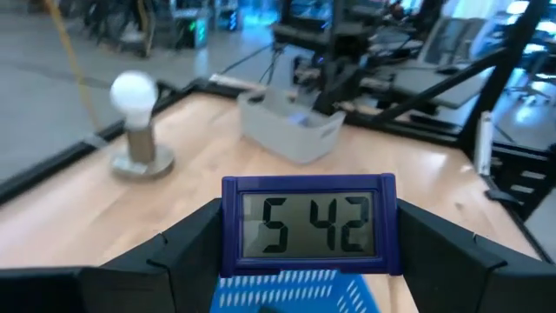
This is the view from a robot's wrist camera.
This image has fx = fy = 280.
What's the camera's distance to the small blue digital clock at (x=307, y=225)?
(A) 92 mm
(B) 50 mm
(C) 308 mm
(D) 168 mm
A
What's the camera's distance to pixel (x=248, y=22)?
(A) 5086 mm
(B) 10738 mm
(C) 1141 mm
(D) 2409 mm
A
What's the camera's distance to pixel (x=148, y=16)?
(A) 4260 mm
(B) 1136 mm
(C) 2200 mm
A
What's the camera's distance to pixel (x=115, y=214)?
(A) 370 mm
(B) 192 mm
A
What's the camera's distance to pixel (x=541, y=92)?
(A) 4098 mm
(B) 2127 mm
A
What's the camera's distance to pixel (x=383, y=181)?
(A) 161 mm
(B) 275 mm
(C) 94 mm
C
